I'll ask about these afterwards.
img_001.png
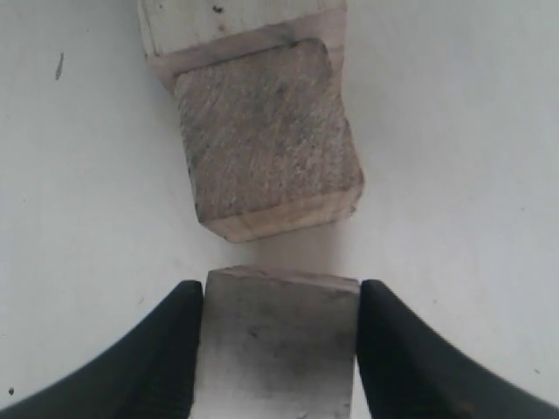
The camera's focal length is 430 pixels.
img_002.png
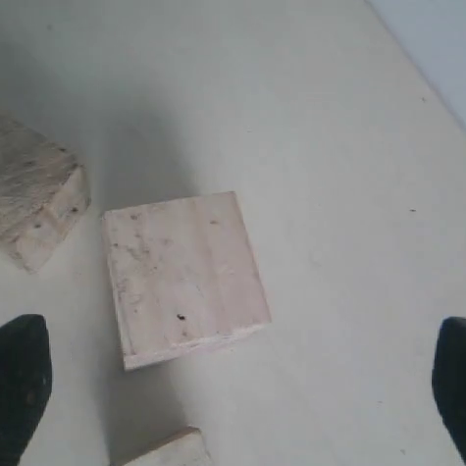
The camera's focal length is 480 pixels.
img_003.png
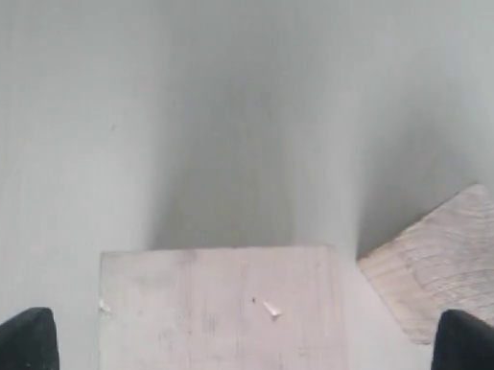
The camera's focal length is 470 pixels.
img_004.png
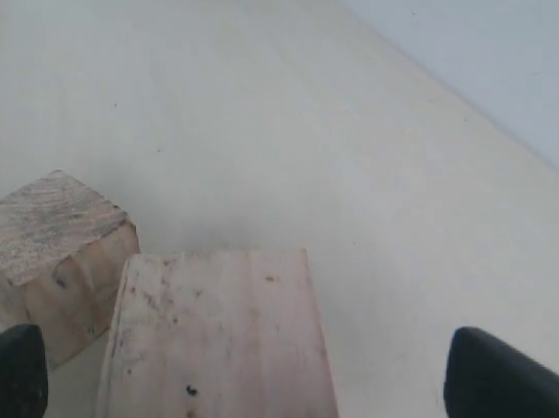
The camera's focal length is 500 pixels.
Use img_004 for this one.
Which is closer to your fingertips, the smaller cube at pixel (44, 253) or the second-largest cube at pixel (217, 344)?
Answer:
The second-largest cube.
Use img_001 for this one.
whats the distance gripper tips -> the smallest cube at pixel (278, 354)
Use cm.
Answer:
1.8cm.
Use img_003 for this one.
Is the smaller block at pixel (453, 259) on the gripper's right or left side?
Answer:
Right.
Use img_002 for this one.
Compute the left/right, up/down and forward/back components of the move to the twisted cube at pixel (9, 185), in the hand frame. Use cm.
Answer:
Left 9.8cm, up 1.1cm and forward 10.0cm.
